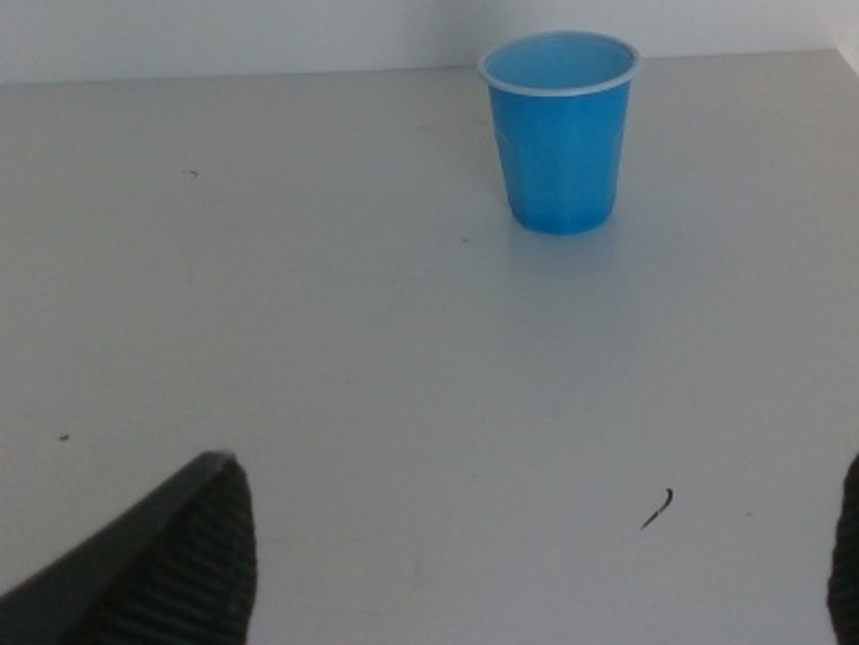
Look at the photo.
Prompt: What is the depth gap between the gripper fingertips and the cup at pixel (560, 129), along the approach direction only? Roughly is fine.
Response: Estimated 300 mm.

Prompt: Do I correct left or right to get aligned with the cup at pixel (560, 129)?
Response: Right, I think.

